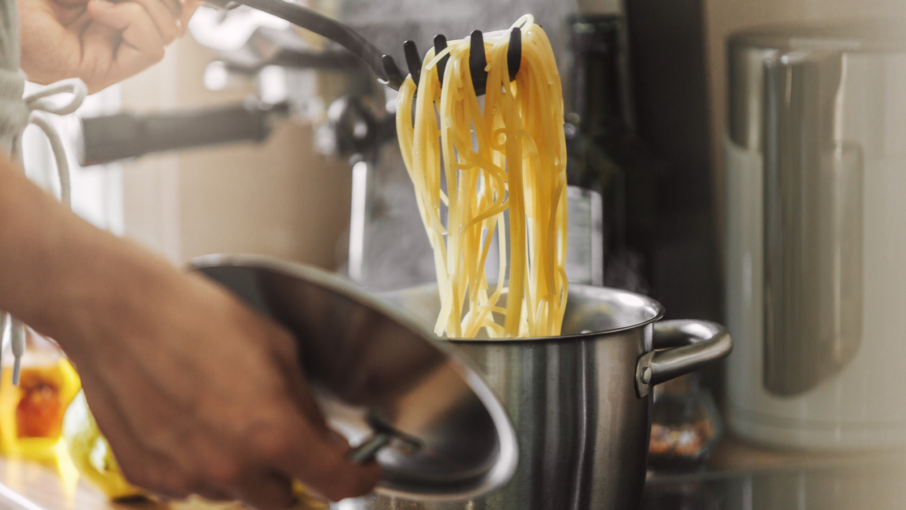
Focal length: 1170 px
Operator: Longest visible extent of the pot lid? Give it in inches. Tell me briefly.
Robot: 7.5in end to end.
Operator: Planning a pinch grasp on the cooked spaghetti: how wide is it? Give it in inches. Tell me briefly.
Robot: 3.9in or so.
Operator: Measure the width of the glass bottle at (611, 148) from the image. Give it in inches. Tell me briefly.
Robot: Close to 2.5in.
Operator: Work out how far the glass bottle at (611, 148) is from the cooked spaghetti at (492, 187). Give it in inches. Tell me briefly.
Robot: Approximately 9.2in.
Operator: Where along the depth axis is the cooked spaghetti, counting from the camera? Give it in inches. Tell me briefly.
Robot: That's 31.7in.
